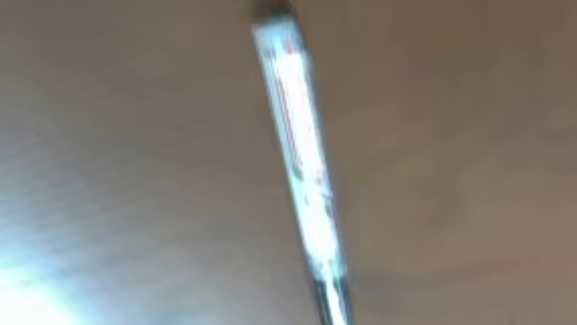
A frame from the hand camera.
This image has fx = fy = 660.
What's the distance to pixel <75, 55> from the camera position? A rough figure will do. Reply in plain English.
Seen from the camera, pixel <75, 55> lies at a depth of 237 mm.
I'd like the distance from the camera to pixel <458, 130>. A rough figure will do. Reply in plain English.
The z-distance from the camera to pixel <458, 130> is 289 mm.
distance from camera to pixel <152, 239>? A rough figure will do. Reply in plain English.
The camera depth at pixel <152, 239> is 261 mm.
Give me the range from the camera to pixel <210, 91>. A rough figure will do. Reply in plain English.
From the viewpoint of this photo, pixel <210, 91> is 255 mm away.
